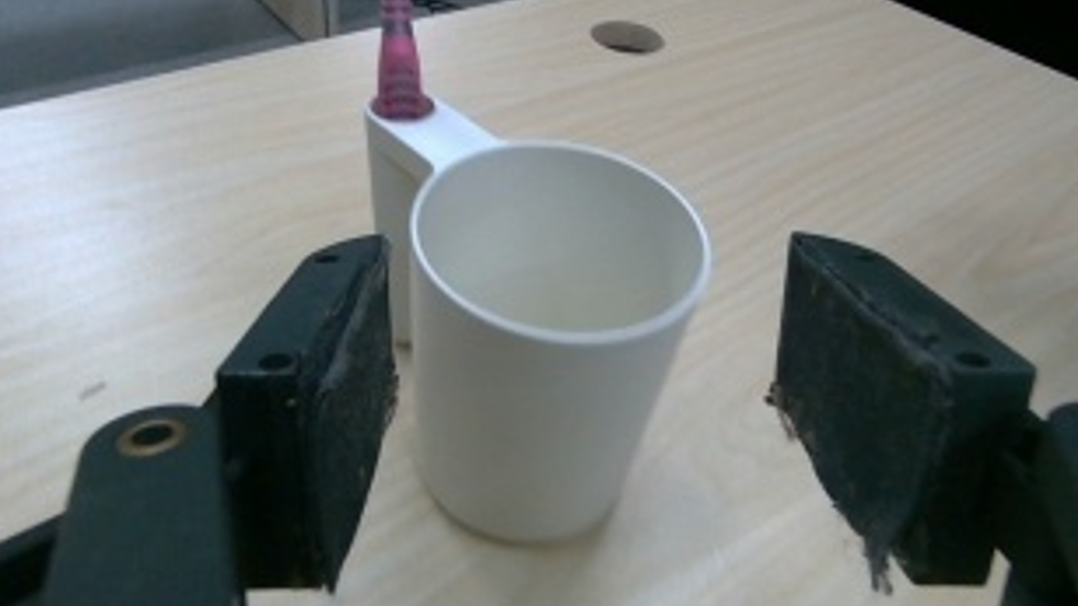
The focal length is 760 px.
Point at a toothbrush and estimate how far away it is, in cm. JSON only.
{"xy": [400, 103], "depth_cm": 22.2}
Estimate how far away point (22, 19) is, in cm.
176.8
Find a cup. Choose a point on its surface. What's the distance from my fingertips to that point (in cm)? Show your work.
Where the fingertips would meet: pixel (591, 286), depth ≈ 11.4 cm
Cup: pixel (551, 260), depth ≈ 23.9 cm
Forward = object depth − fingertip depth = 23.9 − 11.4 = 12.5 cm
Right of the fingertips ≈ -0.2 cm
Down from the fingertips ≈ 0.0 cm
Straight-line distance = √(forward² + right² + down²) = √(12.5² + (-0.2)² + 0.0²) = 12.5 cm
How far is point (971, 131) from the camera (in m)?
0.450
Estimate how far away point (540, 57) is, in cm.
47.0
